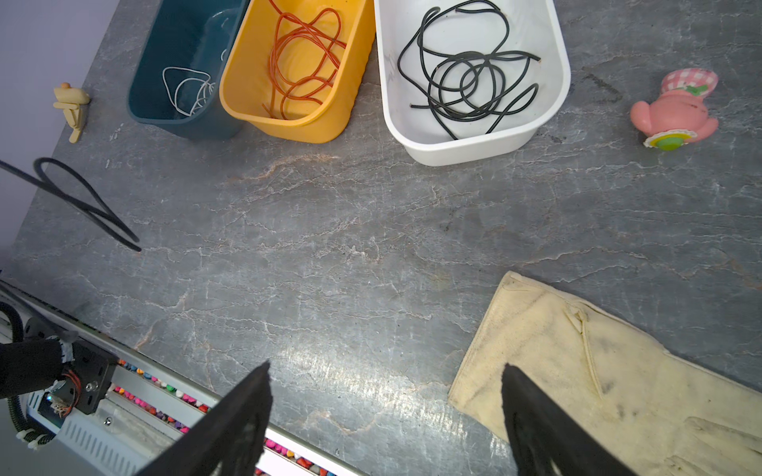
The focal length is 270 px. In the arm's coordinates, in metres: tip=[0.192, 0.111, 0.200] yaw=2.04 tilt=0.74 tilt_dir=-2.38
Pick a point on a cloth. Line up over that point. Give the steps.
Cloth: at (670, 417)
Going straight down, the gripper lands at: (429, 326)
Gap right in the picture ≈ 0.184 m
Gap up in the picture ≈ -0.059 m
Picture right, in the arm's axes = (cos(yaw), sin(yaw)) = (cos(2.04), sin(2.04)) = (-0.452, 0.892)
Picture up, in the arm's axes = (-sin(yaw), cos(yaw)) = (-0.892, -0.452)
Move = gap right · picture right + gap up · picture up = 0.184 · (-0.452, 0.892) + (-0.059) · (-0.892, -0.452) = (-0.031, 0.191) m
Goal = tip + move = (0.192, 0.111) + (-0.031, 0.191) = (0.161, 0.302) m
Distance to move = √((-0.031)² + 0.191²) = 0.193 m
Lined up already (within 0.02 m)? 0.193 ≥ 0.02, so no
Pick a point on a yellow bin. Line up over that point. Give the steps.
Yellow bin: at (313, 123)
Going straight down, the gripper lands at: (429, 326)
Gap right in the picture ≈ -0.113 m
Gap up in the picture ≈ 0.201 m
Picture right, in the arm's axes = (cos(yaw), sin(yaw)) = (cos(2.04), sin(2.04)) = (-0.452, 0.892)
Picture up, in the arm's axes = (-sin(yaw), cos(yaw)) = (-0.892, -0.452)
Move = gap right · picture right + gap up · picture up = -0.113 · (-0.452, 0.892) + 0.201 · (-0.892, -0.452) = (-0.128, -0.192) m
Goal = tip + move = (0.192, 0.111) + (-0.128, -0.192) = (0.064, -0.081) m
Distance to move = √((-0.128)² + (-0.192)²) = 0.231 m
Lined up already (within 0.02 m)? 0.231 ≥ 0.02, so no
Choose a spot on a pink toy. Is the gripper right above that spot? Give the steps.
Pink toy: at (676, 121)
Going straight down, the gripper lands at: (429, 326)
Gap right in the picture ≈ 0.217 m
Gap up in the picture ≈ 0.162 m
Picture right, in the arm's axes = (cos(yaw), sin(yaw)) = (cos(2.04), sin(2.04)) = (-0.452, 0.892)
Picture up, in the arm's axes = (-sin(yaw), cos(yaw)) = (-0.892, -0.452)
Move = gap right · picture right + gap up · picture up = 0.217 · (-0.452, 0.892) + 0.162 · (-0.892, -0.452) = (-0.243, 0.120) m
Goal = tip + move = (0.192, 0.111) + (-0.243, 0.120) = (-0.051, 0.231) m
Distance to move = √((-0.243)² + 0.120²) = 0.271 m
Lined up (within 0.02 m)? 0.271 ≥ 0.02, so no
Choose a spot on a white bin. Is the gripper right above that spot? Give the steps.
White bin: at (458, 33)
Going straight down, the gripper lands at: (429, 326)
Gap right in the picture ≈ 0.048 m
Gap up in the picture ≈ 0.323 m
Picture right, in the arm's axes = (cos(yaw), sin(yaw)) = (cos(2.04), sin(2.04)) = (-0.452, 0.892)
Picture up, in the arm's axes = (-sin(yaw), cos(yaw)) = (-0.892, -0.452)
Move = gap right · picture right + gap up · picture up = 0.048 · (-0.452, 0.892) + 0.323 · (-0.892, -0.452) = (-0.310, -0.103) m
Goal = tip + move = (0.192, 0.111) + (-0.310, -0.103) = (-0.118, 0.008) m
Distance to move = √((-0.310)² + (-0.103)²) = 0.327 m
Lined up (within 0.02 m)? 0.327 ≥ 0.02, so no
